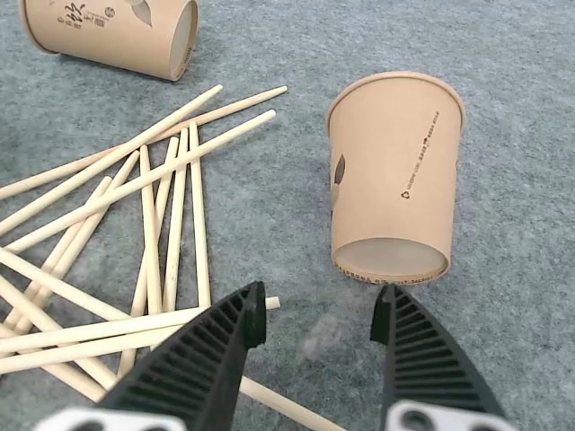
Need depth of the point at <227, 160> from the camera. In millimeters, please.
I'd estimate 234 mm.
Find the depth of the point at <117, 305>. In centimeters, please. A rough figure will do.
I'd estimate 18 cm.
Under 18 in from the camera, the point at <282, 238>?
Yes
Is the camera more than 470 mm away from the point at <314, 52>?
No
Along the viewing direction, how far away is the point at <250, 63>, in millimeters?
The camera is 280 mm from the point at <250, 63>.
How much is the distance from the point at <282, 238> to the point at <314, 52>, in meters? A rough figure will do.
My estimate is 0.16 m.
